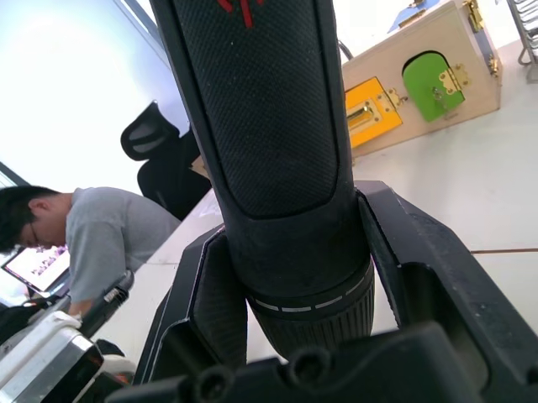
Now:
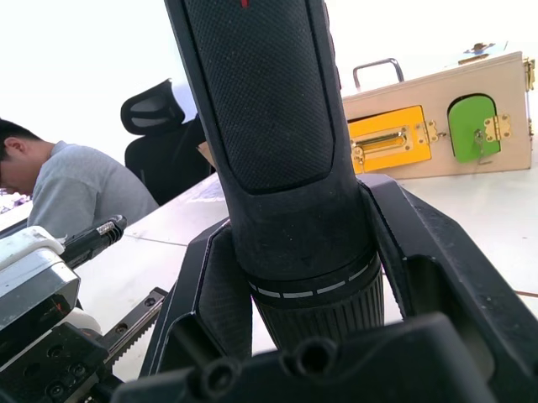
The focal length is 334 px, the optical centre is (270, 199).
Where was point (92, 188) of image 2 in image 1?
[116, 224]
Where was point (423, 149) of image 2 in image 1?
[391, 116]
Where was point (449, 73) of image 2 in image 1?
[392, 40]
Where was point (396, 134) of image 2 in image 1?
[362, 110]
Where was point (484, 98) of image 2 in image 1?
[432, 54]
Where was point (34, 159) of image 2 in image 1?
[59, 213]
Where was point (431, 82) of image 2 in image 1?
[378, 53]
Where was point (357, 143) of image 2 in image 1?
hidden
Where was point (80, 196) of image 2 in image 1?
[107, 234]
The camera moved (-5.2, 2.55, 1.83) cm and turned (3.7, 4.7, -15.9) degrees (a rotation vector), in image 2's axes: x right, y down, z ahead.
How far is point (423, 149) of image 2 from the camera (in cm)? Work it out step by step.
Match in image 1: (391, 116)
Lens distortion: small
With the camera's turn undone = (391, 116) rotated by (-3.7, -4.7, 15.9) degrees = (374, 171)
Shift in x = 374 - 423 = -49 px
Pixels from centre = 374 - 270 = 104 px
Depth = (focal length * move right - pixels from centre * move ahead) / shift = (334 * (-5.2) - 104 * 1.83) / (-49) = (-1736.8 - 190.32) / (-49) = -1927.12 / (-49) = 39.3 cm
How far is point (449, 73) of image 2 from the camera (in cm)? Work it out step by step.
Match in image 1: (392, 40)
Lens distortion: small
With the camera's turn undone = (392, 40) rotated by (-3.7, -4.7, 15.9) degrees = (393, 103)
Shift in x = 393 - 449 = -56 px
Pixels from centre = 393 - 270 = 123 px
Depth = (focal length * move right - pixels from centre * move ahead) / shift = (334 * (-5.2) - 123 * 1.83) / (-56) = (-1736.8 - 225.09) / (-56) = -1961.89 / (-56) = 35.0 cm
